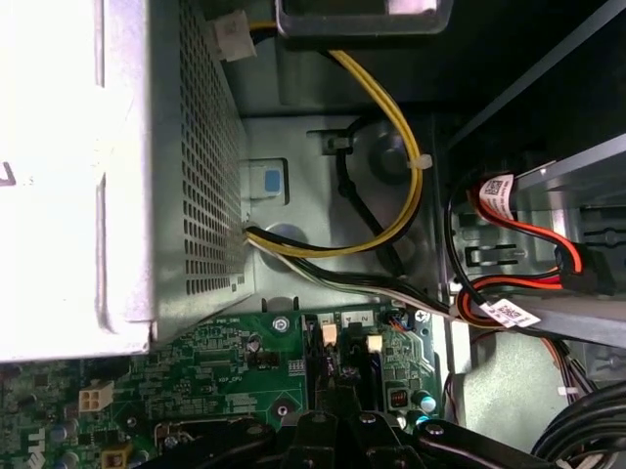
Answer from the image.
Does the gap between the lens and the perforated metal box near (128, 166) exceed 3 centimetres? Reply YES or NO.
YES

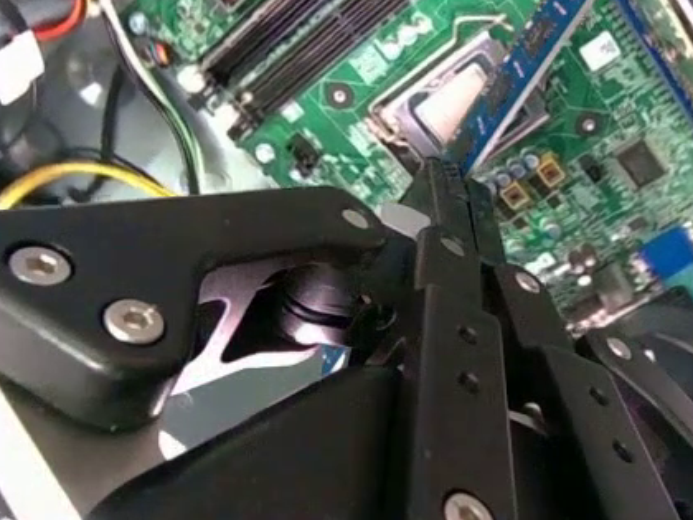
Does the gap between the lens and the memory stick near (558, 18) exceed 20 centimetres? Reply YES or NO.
NO

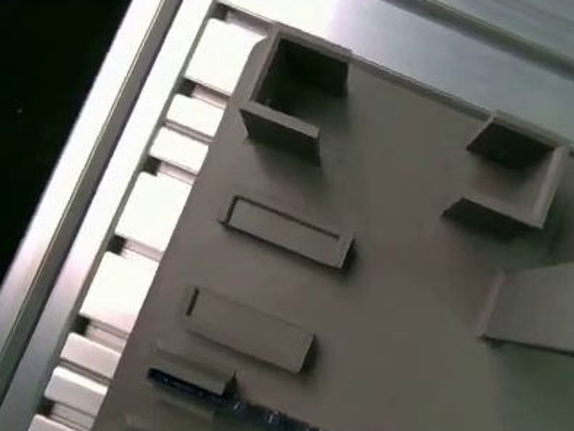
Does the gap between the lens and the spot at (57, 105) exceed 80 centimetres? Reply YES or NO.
YES

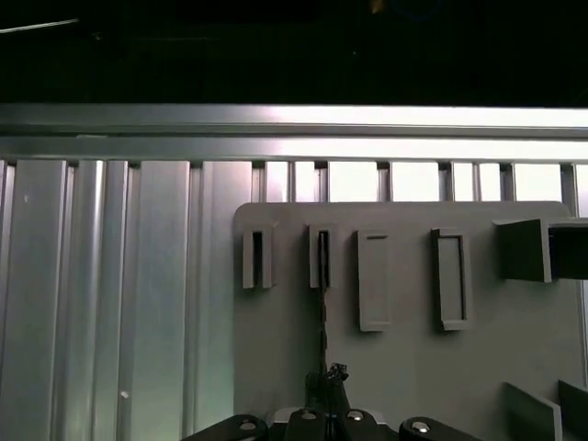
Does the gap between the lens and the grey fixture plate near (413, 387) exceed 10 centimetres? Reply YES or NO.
YES

